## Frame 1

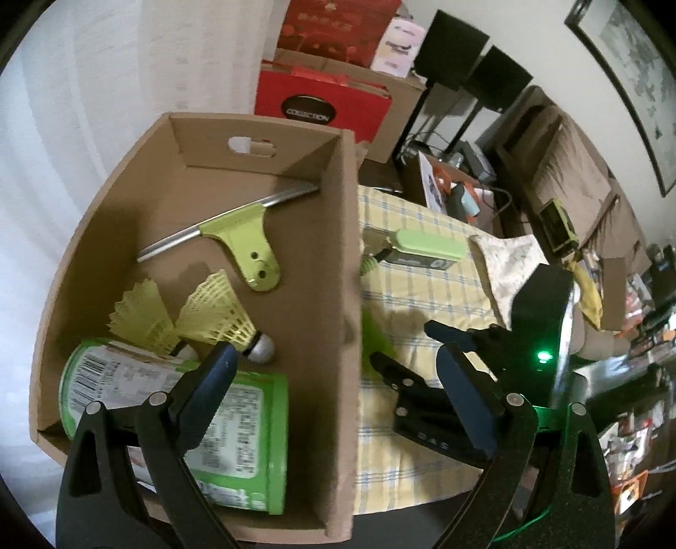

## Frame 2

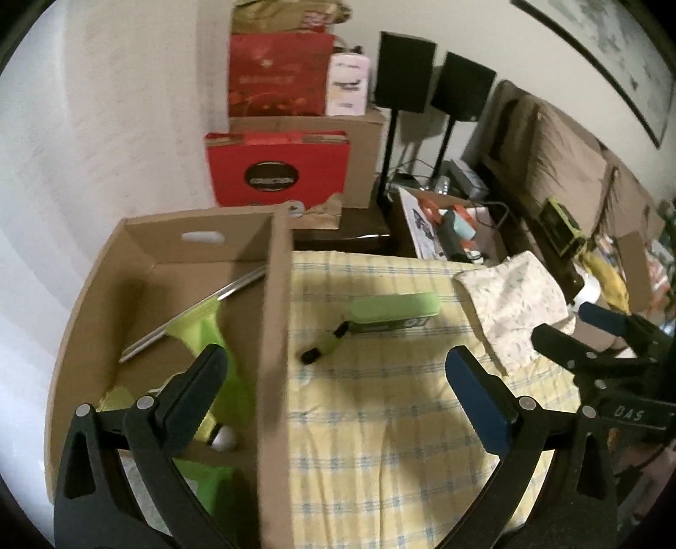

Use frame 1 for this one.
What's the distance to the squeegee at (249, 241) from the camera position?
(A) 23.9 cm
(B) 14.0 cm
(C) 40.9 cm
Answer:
A
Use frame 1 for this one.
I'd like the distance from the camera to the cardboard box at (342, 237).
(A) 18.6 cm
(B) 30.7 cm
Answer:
A
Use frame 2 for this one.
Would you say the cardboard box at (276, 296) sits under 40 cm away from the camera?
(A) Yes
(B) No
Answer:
A
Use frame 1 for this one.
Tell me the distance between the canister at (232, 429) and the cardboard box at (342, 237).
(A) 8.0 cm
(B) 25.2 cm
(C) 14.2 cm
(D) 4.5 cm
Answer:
C
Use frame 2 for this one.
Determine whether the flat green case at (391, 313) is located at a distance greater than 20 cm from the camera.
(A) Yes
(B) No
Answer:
A
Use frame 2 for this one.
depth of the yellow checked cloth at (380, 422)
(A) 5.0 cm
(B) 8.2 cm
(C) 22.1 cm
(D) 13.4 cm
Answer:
C
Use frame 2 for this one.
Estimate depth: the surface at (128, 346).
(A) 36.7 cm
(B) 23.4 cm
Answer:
B
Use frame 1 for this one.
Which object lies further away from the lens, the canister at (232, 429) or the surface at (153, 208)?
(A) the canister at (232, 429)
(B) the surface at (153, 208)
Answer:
B
